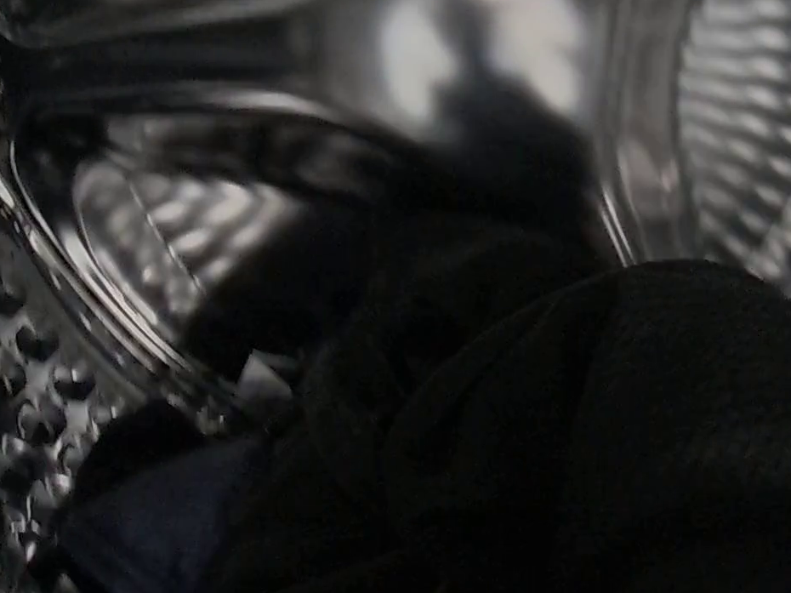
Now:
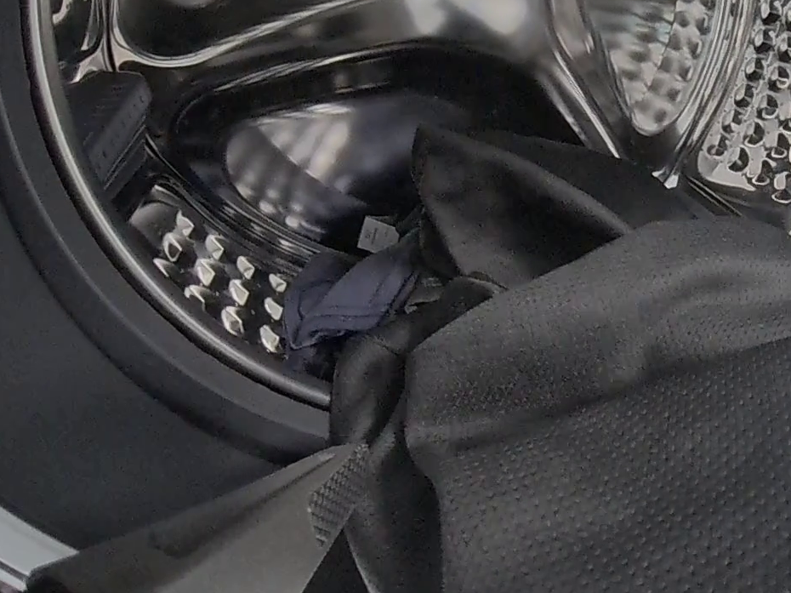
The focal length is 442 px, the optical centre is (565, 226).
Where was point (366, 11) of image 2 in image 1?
[280, 33]
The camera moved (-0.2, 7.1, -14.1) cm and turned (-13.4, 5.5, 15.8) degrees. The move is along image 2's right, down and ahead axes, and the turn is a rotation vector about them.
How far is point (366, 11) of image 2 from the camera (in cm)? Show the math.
Same point in image 1: (280, 33)
Lens distortion: too large to triangulate
Estimated depth: about 24.0 cm
